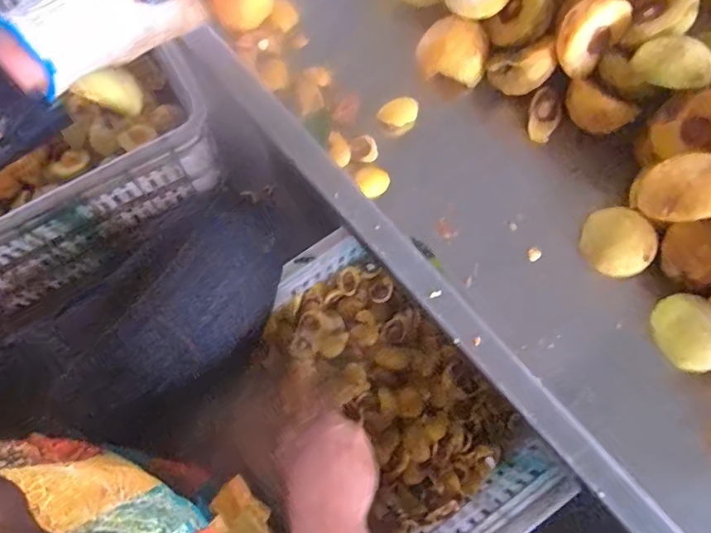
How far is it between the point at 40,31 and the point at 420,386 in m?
0.511

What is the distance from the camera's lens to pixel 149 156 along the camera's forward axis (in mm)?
603

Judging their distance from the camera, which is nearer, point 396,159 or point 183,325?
point 183,325

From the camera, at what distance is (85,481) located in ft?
0.888

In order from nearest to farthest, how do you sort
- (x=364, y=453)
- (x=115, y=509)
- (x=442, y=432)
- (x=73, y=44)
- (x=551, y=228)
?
1. (x=115, y=509)
2. (x=73, y=44)
3. (x=364, y=453)
4. (x=551, y=228)
5. (x=442, y=432)

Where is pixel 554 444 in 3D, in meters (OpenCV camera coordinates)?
(0.136, 0.123, 0.371)

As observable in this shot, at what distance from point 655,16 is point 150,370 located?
0.482 meters

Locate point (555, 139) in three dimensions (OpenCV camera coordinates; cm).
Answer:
(17.7, -11.2, 49.3)

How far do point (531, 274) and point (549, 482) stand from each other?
0.237 meters

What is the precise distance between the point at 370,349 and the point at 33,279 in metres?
0.487

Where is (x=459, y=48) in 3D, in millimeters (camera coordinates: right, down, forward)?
(87, -183, 464)

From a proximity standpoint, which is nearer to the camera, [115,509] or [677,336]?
[115,509]

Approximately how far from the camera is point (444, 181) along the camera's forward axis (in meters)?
0.469

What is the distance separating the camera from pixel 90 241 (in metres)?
0.723

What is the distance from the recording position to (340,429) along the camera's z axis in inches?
15.29

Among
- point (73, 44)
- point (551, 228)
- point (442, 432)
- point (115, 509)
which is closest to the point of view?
point (115, 509)

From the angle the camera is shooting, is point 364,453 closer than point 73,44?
No

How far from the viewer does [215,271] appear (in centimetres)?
40.3

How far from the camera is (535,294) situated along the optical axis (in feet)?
1.461

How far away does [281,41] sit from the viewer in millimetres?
485

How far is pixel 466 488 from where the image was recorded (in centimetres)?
64.2

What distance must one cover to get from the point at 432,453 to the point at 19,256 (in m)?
0.578
